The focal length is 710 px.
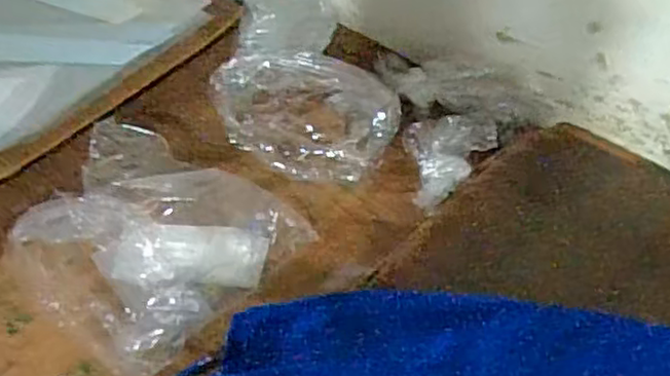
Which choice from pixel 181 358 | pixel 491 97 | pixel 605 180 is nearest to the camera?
pixel 181 358

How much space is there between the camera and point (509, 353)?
594mm

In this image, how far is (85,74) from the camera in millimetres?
774

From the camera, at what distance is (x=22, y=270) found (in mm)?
647

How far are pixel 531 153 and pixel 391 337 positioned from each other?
24.2cm

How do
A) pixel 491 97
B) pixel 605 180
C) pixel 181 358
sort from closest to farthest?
pixel 181 358 < pixel 605 180 < pixel 491 97

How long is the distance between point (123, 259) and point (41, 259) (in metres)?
0.09

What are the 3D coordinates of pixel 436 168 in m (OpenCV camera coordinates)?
(0.101, -0.019, 0.704)

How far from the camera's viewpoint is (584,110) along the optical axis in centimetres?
72.9

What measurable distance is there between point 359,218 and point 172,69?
27.7 cm

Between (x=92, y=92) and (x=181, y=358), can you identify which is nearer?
(x=181, y=358)

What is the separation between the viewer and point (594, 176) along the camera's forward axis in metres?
0.70

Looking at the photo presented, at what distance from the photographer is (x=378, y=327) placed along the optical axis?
62.1 centimetres

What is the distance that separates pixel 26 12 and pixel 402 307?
0.67 m

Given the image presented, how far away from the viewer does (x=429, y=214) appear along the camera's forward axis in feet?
2.29

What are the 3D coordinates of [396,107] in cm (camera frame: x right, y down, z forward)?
(6.3, -8.3, 72.7)

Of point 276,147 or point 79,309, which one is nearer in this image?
point 79,309

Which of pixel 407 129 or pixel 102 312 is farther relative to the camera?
pixel 407 129

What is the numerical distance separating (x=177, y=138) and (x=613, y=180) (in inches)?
18.48

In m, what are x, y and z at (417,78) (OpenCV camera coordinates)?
(0.092, -0.122, 0.791)

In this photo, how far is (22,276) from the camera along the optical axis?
64.9cm

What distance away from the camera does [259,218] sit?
0.72 metres

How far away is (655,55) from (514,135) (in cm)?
15.2
